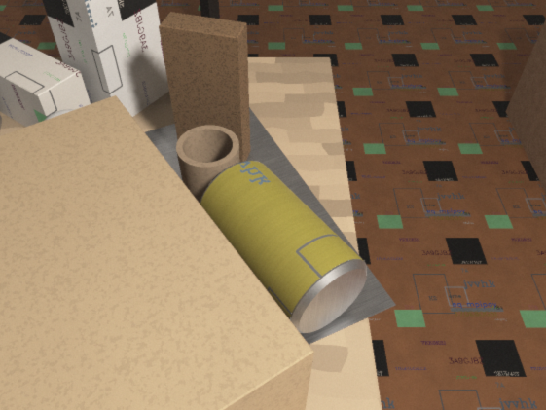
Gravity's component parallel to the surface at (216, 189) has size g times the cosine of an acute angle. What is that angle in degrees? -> 52
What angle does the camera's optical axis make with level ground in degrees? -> 48
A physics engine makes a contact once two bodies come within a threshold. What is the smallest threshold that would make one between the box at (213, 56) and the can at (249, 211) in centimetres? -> 4.9
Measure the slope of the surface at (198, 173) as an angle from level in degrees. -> 89
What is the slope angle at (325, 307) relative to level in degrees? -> 90
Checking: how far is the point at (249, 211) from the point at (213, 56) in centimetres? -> 12.8
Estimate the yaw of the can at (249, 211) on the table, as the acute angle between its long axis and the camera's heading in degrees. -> 37
